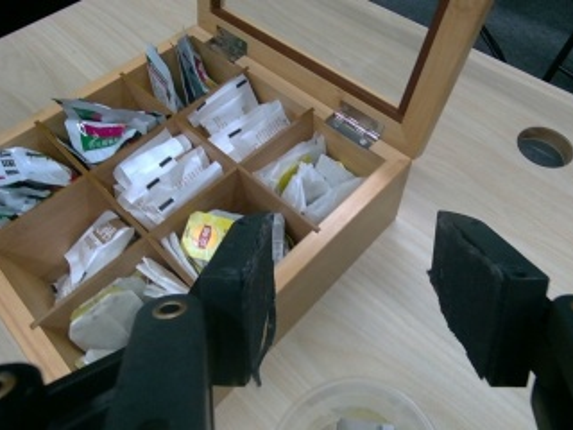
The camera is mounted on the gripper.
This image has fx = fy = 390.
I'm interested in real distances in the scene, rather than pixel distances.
Between pixel (x=337, y=307) and pixel (x=536, y=285), how far is it?
21.8 cm.
What's the z-distance of pixel (x=536, y=285) from the camera?
6.5 cm.
Pixel (x=163, y=205) further away than pixel (x=97, y=199)? Yes or no?
No.
Please report the distance between the lens and pixel (x=466, y=212).
30.7 cm.
